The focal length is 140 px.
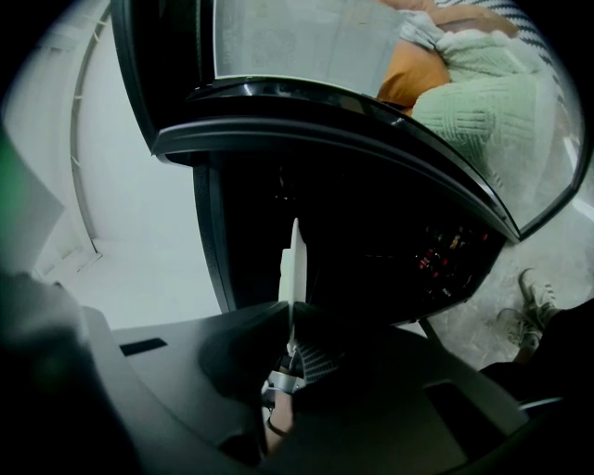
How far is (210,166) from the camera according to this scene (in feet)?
0.373

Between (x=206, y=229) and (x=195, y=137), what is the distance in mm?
110

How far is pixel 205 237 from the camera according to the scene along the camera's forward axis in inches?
5.89

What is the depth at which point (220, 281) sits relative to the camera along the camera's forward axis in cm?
18.3

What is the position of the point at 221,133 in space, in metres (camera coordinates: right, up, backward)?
(-0.039, 0.053, -0.059)

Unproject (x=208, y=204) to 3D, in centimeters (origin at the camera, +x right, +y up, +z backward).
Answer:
(-9.3, 3.2, -13.2)

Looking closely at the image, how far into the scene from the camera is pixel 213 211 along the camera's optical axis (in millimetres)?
136

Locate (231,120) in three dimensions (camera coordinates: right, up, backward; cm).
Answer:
(-3.3, 5.8, -5.5)

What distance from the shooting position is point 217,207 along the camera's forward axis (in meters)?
0.134

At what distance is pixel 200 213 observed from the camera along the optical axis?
136mm

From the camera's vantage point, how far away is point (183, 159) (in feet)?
0.318

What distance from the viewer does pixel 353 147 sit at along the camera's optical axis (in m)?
0.066

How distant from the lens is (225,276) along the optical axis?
0.585ft
